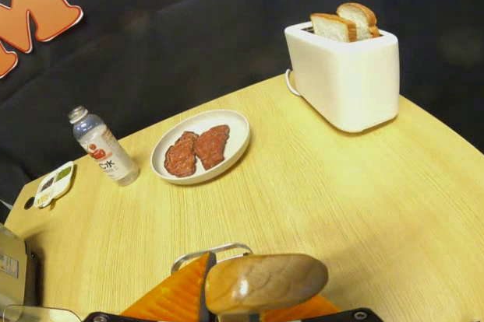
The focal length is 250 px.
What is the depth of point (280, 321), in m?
0.069
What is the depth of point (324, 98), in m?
0.363
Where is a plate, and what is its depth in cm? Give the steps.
Pixel: (219, 117)
Endpoints: (153, 171), (248, 124)
Size in the image = √((248 − 153)² + (171 − 124)²) = 106 px
Physical size ≈ 20.6 cm
Depth = focal length × physical size ÷ size in the image = 250 × 20.6 ÷ 106 = 48.6 cm
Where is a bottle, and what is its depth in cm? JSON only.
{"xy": [94, 136], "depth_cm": 40.6}
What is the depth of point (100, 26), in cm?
48.9
